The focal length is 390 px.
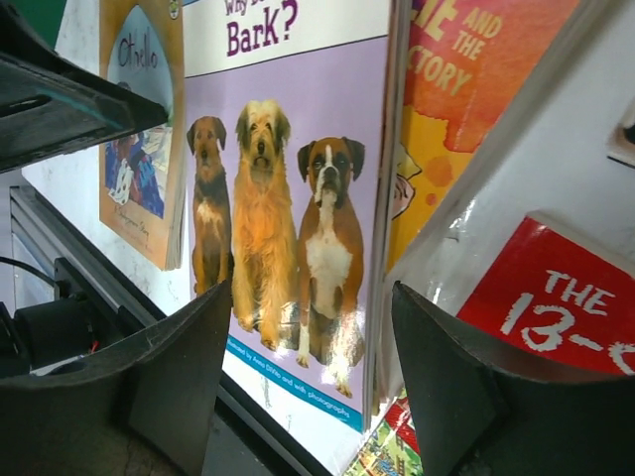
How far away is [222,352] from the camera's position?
138mm

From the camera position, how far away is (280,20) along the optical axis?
0.566ft

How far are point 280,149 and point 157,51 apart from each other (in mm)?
156

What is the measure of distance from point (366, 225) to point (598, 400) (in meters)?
0.11

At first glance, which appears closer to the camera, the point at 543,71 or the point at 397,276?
the point at 543,71

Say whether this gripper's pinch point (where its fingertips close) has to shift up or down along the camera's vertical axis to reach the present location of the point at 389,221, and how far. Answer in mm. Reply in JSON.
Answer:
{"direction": "up", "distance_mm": 28}

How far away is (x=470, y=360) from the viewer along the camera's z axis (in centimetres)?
7.8

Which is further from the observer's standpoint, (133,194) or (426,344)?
(133,194)

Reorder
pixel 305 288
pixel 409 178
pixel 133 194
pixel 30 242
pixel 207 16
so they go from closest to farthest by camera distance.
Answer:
pixel 409 178
pixel 305 288
pixel 207 16
pixel 133 194
pixel 30 242

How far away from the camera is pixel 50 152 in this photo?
0.18 m

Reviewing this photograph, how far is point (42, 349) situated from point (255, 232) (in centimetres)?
29.3

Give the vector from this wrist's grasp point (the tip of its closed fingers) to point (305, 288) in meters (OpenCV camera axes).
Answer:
(-0.003, 0.003, 0.034)

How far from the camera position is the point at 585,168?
13.0cm

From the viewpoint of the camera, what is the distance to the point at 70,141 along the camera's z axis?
18.6 centimetres

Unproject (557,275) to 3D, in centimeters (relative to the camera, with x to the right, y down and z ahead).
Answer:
(7.9, 1.2, 12.6)

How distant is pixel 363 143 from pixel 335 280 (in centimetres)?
5.9

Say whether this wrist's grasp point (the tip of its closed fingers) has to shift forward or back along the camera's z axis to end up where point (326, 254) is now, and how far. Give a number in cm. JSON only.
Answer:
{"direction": "forward", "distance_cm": 2.1}

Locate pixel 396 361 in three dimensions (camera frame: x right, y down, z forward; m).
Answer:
(0.038, 0.058, 0.183)

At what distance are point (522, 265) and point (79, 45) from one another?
42.2 centimetres

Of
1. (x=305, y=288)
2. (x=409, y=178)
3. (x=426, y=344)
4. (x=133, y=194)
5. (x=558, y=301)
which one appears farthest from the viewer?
(x=133, y=194)

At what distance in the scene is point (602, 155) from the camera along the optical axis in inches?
4.99

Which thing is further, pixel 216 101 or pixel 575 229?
pixel 216 101

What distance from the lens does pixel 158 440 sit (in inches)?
3.14

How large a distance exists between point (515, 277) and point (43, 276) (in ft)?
1.68

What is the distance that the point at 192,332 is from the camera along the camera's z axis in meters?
0.10

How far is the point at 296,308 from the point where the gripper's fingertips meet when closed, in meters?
0.04

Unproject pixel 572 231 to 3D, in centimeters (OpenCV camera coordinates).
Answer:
(9.0, -0.3, 13.5)
